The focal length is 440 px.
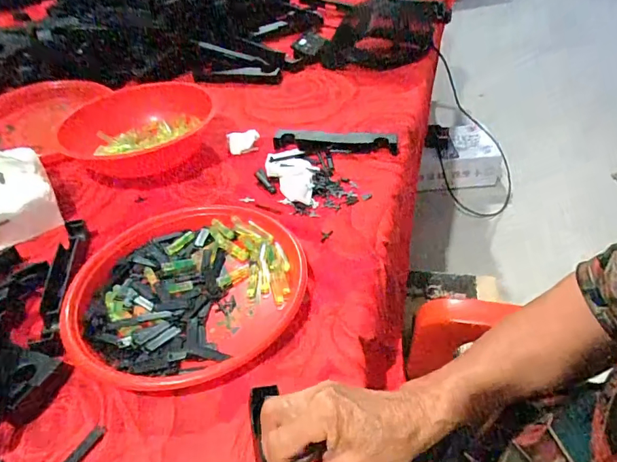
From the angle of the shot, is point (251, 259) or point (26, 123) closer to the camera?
point (251, 259)

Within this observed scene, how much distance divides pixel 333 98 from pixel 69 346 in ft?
2.04

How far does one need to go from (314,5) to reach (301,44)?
0.942 ft

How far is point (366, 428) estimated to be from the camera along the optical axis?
29.6 centimetres

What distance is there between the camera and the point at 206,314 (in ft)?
1.55

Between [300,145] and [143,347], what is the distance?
0.40m

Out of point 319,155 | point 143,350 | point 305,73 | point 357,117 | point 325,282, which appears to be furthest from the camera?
point 305,73

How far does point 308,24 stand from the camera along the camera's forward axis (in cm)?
121.3

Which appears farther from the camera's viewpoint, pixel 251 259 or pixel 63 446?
pixel 251 259

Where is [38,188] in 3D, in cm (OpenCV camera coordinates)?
(-36.9, -5.8, 60.5)

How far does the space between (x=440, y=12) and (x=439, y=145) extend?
408mm

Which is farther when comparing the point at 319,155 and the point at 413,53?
the point at 413,53

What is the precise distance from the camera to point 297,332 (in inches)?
17.88

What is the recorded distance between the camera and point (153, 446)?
37.3 cm

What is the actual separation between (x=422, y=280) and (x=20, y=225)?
2.269 feet

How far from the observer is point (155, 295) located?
491 mm

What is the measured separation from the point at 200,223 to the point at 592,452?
1.513 feet

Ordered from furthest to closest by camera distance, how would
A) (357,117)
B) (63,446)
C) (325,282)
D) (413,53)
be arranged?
(413,53)
(357,117)
(325,282)
(63,446)

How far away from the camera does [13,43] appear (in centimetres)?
110.6

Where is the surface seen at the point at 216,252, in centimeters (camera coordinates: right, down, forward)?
(-11.1, 2.6, 53.3)

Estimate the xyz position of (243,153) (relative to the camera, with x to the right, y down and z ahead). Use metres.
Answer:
(-0.107, -0.127, 0.729)

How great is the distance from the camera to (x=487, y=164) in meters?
1.43

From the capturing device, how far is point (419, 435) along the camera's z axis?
302mm
